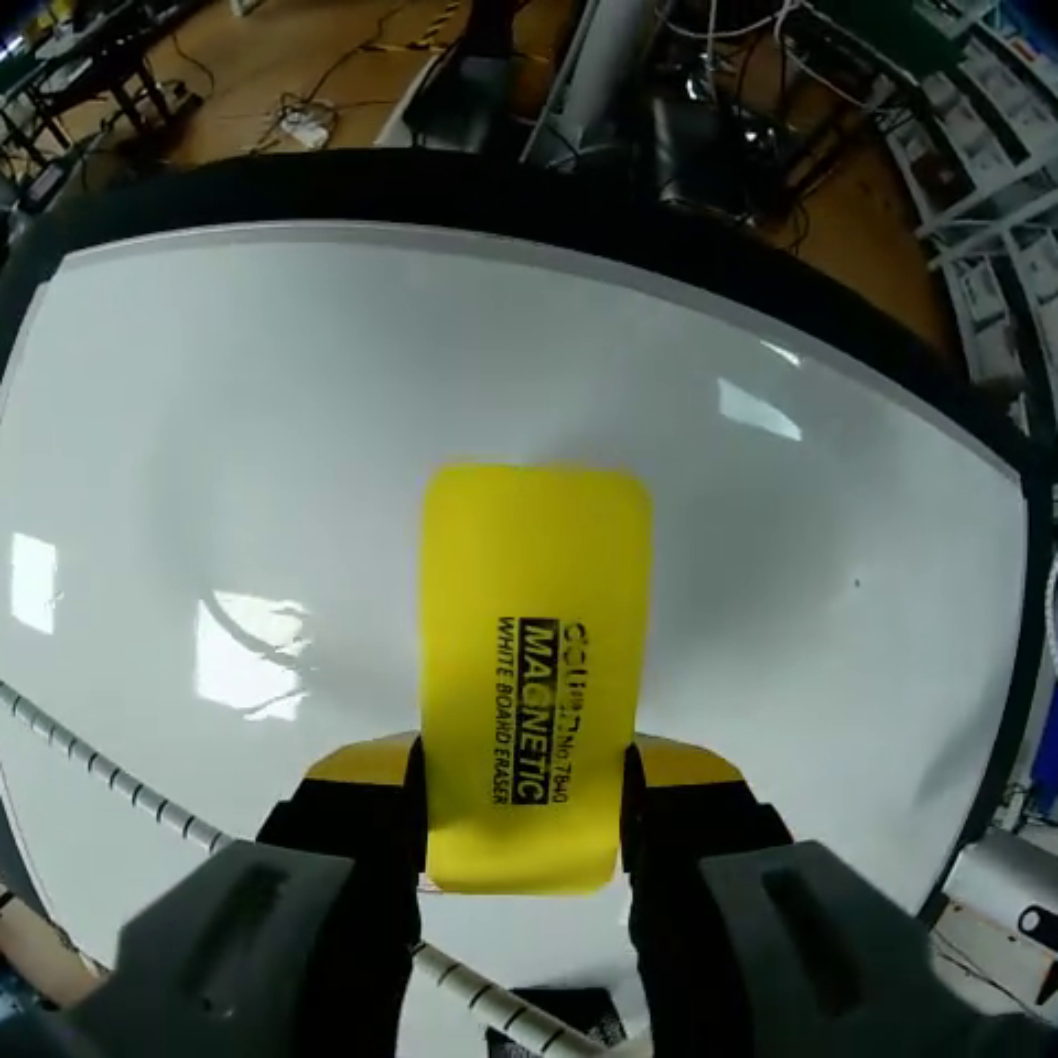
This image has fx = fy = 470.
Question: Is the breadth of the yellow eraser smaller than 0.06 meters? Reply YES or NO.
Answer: YES

